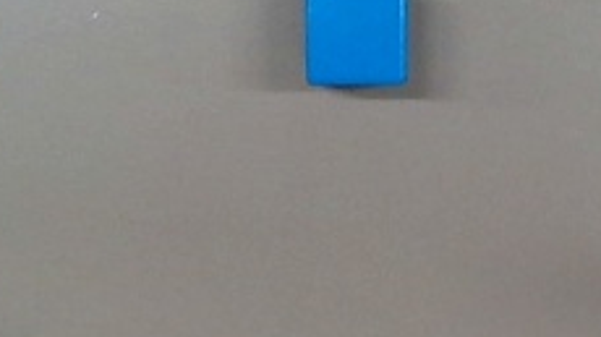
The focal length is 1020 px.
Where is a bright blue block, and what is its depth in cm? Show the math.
Pixel: (356, 19)
Endpoints: (307, 35), (408, 35)
Apparent size = 408 - 307 = 101 px
Real size ~ 4.9 cm
Distance = focal length * real size / apparent size = 1020 * 4.9 / 101 = 49.5 cm
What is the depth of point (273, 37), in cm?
53.7
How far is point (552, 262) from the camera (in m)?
0.557
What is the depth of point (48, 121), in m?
0.550
